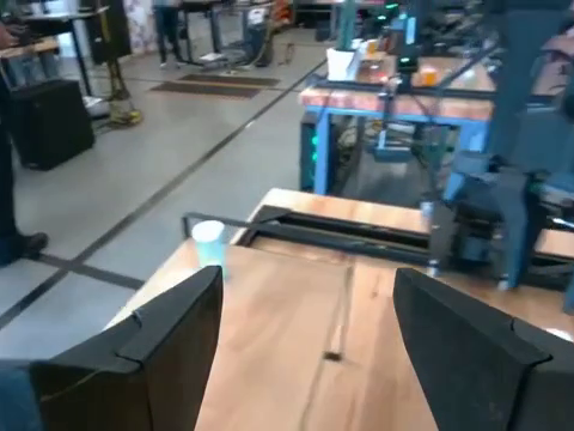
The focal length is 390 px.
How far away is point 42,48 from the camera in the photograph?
313.2 cm

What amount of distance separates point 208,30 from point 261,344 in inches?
238.55

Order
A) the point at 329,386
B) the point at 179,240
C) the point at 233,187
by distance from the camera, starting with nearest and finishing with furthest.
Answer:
the point at 329,386 → the point at 179,240 → the point at 233,187

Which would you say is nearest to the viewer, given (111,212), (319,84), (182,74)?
(319,84)

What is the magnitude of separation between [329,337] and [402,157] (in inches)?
92.16

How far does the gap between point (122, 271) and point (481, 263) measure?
1775 mm

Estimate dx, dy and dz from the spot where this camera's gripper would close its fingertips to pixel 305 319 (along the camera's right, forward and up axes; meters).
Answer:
(0.009, 0.248, -0.076)

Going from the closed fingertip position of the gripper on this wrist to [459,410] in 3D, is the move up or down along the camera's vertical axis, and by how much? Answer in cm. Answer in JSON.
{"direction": "down", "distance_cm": 1.9}

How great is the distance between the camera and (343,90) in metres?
1.69

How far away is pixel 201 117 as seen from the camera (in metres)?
3.97

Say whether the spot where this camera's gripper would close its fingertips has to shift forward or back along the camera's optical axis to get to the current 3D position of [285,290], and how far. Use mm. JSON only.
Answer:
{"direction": "forward", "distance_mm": 282}

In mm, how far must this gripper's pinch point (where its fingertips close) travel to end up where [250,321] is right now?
262

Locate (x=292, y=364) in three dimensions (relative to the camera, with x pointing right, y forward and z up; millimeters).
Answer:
(4, 315, -122)

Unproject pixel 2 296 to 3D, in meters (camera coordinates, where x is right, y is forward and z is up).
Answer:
(-1.352, 1.800, -0.384)

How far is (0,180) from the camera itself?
5.877ft

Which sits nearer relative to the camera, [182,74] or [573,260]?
[573,260]

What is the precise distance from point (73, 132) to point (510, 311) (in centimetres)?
340.9

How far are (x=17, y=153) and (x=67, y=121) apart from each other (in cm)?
48.0

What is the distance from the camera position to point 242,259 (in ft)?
1.42

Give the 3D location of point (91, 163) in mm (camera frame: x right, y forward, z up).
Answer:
(-1579, 3090, 420)

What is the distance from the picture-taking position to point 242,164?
9.924ft

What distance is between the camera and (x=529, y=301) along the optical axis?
0.58 meters

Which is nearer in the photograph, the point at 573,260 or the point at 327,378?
the point at 327,378

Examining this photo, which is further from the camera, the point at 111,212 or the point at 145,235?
the point at 111,212

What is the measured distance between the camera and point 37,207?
2505mm

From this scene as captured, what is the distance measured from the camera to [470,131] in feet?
4.78

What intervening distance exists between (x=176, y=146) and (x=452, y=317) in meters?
3.48
